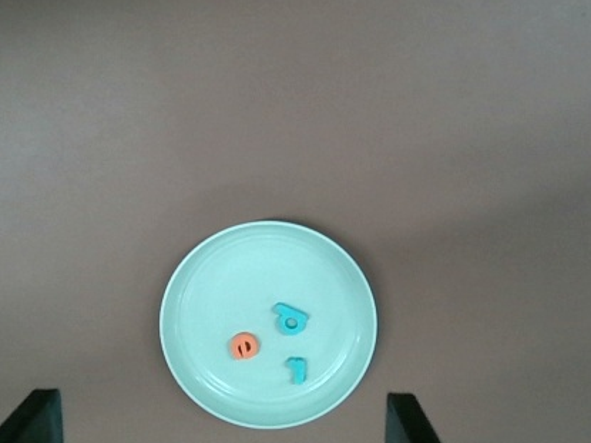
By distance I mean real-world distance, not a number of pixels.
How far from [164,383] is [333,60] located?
347 millimetres

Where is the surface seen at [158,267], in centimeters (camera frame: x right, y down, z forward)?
(-13.0, 4.3, 51.8)

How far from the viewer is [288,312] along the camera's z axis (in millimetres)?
521

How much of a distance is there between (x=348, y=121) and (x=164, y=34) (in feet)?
0.600

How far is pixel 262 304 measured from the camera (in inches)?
20.60

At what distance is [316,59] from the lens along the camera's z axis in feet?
1.611

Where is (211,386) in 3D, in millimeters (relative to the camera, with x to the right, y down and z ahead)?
(-81, 158, 530)

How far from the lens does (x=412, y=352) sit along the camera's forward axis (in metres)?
0.540

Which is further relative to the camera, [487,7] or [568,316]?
[568,316]

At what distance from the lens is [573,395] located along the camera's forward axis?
0.552m

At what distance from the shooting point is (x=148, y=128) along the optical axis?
49.6cm

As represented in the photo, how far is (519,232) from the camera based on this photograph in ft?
1.718

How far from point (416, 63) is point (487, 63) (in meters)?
0.064

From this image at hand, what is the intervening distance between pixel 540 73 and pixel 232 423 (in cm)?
42.7

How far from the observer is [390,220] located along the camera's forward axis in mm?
518

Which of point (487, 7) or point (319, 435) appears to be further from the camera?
point (319, 435)

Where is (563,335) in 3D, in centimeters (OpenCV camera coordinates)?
(25.5, 10.9, 54.1)

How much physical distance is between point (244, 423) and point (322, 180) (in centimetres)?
24.1

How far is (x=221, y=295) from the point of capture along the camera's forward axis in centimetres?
51.9

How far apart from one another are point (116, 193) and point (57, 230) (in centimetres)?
6.7
